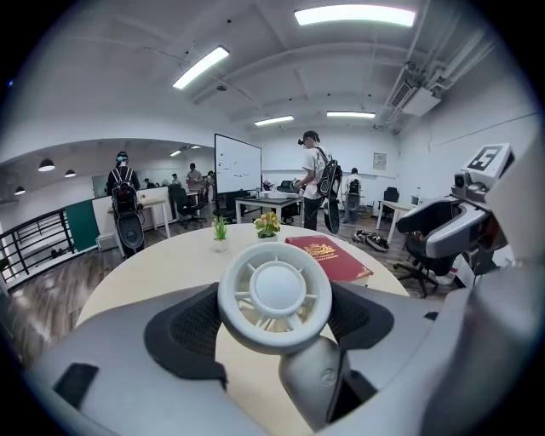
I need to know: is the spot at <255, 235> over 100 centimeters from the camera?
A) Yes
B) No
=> B
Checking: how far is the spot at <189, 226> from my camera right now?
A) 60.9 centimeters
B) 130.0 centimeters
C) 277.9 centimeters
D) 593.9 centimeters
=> C
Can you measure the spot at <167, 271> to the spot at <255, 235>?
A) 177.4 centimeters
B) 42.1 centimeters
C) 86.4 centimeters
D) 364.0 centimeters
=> B
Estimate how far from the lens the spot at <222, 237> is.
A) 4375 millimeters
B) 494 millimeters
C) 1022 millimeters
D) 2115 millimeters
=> B
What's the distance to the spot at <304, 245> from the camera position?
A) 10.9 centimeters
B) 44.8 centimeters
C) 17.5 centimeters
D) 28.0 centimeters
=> B
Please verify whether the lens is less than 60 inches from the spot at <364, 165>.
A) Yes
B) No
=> B
